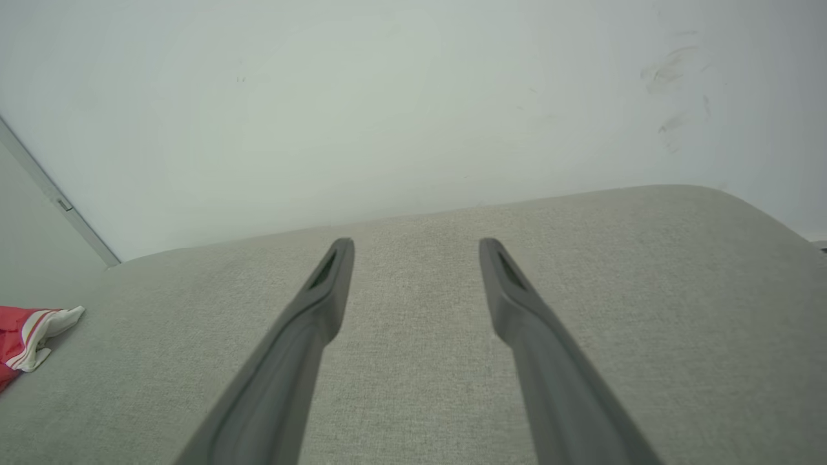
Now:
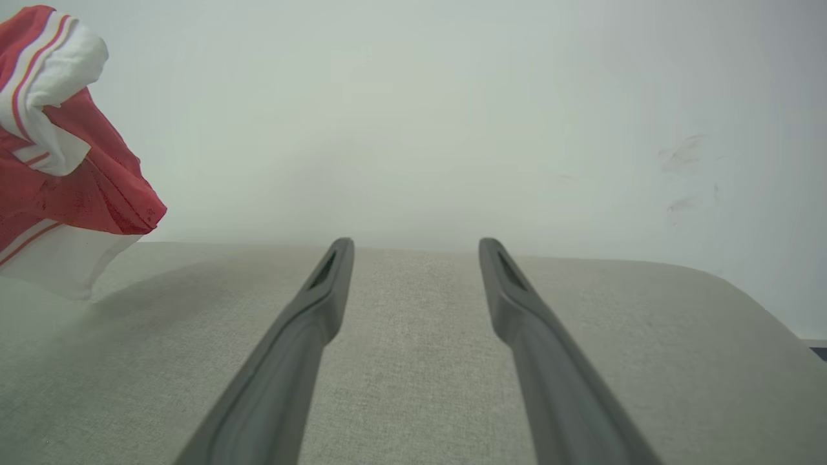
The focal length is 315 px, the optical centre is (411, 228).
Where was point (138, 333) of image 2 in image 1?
[165, 328]
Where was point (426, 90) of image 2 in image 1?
[395, 54]
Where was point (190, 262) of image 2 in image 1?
[202, 261]
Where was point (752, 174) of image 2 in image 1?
[741, 80]
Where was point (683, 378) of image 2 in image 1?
[677, 284]
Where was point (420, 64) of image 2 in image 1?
[385, 28]
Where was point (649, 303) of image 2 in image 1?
[641, 222]
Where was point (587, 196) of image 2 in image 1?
[575, 132]
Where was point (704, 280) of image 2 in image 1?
[699, 193]
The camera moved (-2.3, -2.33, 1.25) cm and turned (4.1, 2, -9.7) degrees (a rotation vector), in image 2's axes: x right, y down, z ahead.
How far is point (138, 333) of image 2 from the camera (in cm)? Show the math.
Same point in image 1: (165, 328)
Lens distortion: too large to triangulate
Estimated depth ≈ 33.7 cm
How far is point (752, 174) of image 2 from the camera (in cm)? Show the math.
Same point in image 1: (741, 80)
Lens distortion: too large to triangulate
Estimated depth ≈ 50.1 cm
